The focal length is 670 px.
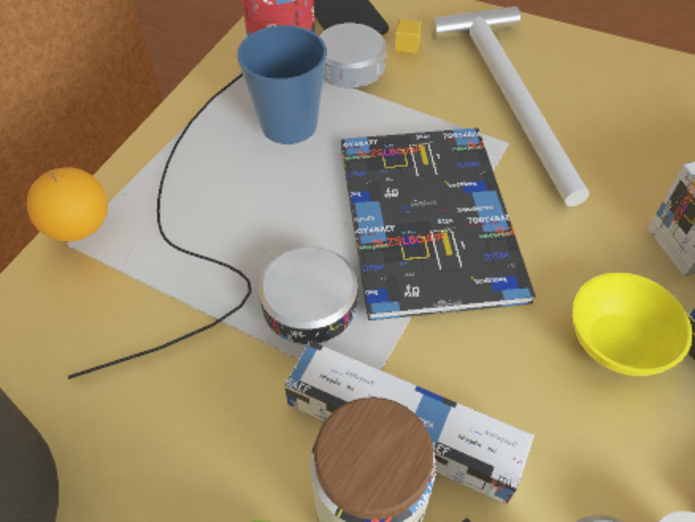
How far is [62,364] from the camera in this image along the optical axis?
569mm

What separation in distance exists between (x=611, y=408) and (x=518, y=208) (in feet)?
0.718

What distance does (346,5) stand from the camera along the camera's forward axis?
2.834 ft

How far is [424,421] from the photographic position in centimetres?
49.4

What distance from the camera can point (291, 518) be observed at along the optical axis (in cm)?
49.4

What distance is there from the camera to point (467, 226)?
2.089 feet

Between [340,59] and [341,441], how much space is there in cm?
48.0

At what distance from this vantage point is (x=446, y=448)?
0.482 meters

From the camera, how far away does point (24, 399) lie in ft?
1.807

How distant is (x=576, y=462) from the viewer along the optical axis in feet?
1.694

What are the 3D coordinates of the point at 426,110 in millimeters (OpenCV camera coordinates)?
(91, -173, 756)

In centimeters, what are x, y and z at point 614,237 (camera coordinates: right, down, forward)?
(26.2, -2.4, 64.6)

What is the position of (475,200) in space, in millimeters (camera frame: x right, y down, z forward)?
(127, -60, 656)

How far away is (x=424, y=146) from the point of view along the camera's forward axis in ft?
2.298
